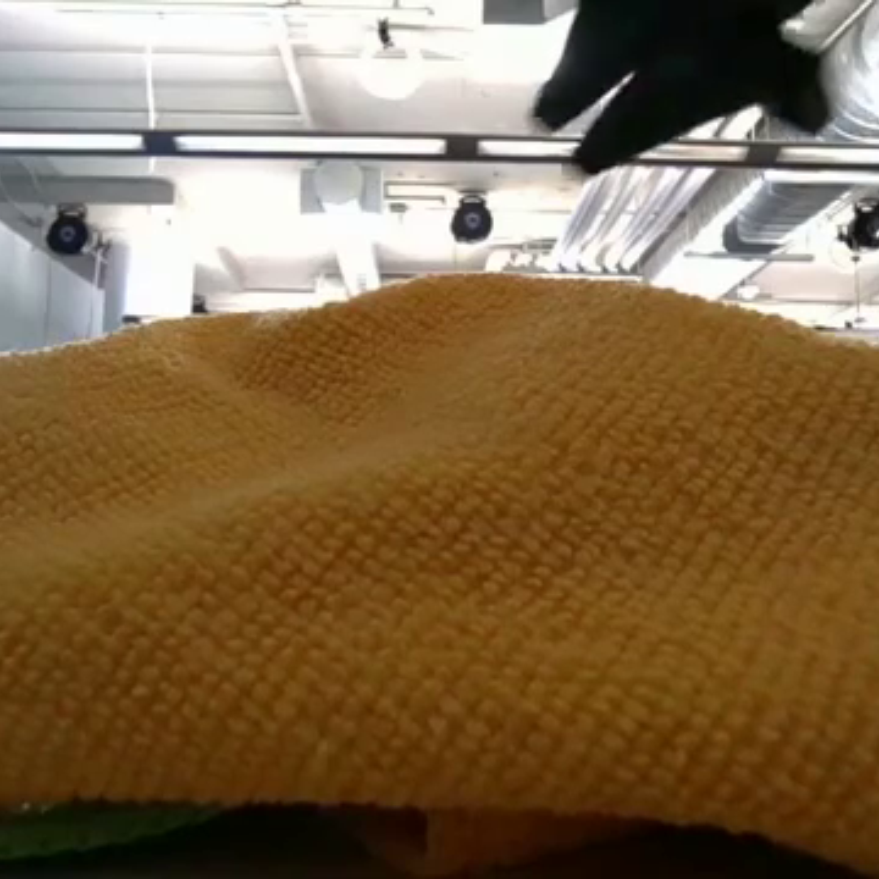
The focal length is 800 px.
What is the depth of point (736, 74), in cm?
29.1
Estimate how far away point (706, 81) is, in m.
0.295
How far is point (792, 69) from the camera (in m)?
0.321
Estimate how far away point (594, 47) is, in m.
0.269
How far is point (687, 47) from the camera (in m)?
0.304
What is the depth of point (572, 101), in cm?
27.5
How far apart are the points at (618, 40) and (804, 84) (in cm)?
9.8
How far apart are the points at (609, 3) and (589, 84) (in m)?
0.027
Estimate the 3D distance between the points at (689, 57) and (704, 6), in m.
0.050
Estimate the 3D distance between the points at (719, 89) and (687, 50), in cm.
2.4
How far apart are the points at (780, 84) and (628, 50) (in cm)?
11.8
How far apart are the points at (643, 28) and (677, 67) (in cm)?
5.4
